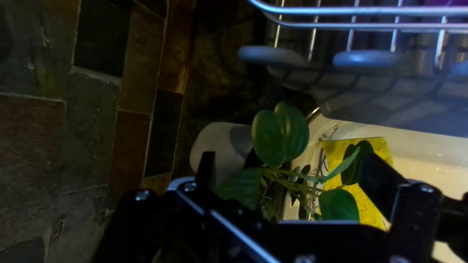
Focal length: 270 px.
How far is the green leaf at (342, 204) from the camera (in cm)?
21.2
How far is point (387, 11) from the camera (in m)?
0.149
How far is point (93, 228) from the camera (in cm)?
24.2
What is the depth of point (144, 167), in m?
0.293
